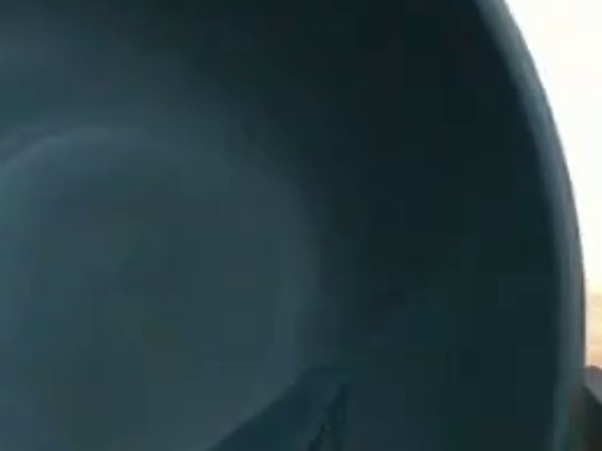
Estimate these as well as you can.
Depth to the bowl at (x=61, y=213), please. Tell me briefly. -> The depth is 16.1 centimetres.
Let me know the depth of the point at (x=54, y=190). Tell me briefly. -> That's 16.1 centimetres.
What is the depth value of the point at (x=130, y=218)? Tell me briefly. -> Looks like 15.9 centimetres.
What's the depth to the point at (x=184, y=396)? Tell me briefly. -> About 15.6 centimetres.
